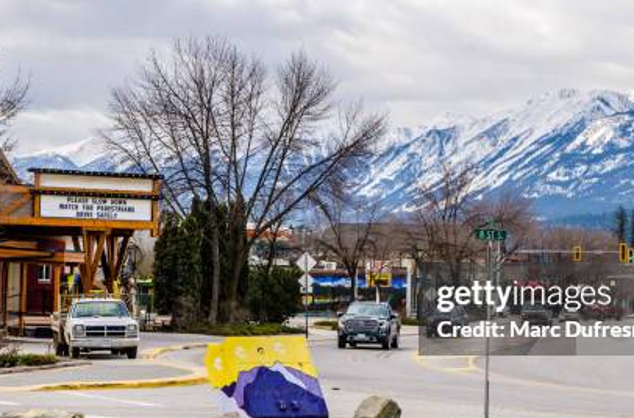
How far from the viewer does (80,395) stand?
27917mm

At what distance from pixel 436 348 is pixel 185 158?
17.4m

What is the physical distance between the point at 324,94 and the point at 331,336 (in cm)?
1076

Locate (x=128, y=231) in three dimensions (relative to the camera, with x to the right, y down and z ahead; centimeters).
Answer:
(-716, 86, 5849)

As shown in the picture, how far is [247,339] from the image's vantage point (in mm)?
18875

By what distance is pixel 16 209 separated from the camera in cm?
5511

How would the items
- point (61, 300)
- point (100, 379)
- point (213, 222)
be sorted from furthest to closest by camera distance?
point (213, 222), point (61, 300), point (100, 379)

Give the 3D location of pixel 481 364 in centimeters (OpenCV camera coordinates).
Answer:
(487, 460, 4534)

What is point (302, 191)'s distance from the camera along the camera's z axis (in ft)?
228

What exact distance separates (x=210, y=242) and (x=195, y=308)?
3.28 m

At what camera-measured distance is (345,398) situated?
27.6 m

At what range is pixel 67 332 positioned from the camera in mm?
41239

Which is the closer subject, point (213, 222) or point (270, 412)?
point (270, 412)

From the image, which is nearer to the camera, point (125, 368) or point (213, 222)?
point (125, 368)

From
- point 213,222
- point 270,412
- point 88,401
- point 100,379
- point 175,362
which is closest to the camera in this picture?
point 270,412

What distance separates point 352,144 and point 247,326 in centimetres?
942

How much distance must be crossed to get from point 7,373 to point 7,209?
2216 centimetres

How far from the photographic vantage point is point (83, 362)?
38.5 meters

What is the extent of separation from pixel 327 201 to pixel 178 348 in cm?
2360

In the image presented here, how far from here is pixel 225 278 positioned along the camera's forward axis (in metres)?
69.6

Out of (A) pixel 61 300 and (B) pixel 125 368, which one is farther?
(A) pixel 61 300

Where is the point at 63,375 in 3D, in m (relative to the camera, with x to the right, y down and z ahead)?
(-5.51, 3.61, 33.38)

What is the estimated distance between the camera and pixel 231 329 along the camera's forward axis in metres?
62.1
